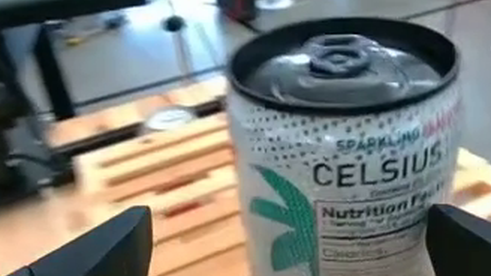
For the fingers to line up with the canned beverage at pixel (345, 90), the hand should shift 1.1cm to the right.
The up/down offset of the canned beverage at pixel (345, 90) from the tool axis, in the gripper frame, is 2.9cm up.
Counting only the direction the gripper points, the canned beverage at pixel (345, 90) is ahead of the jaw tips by 0.8cm.
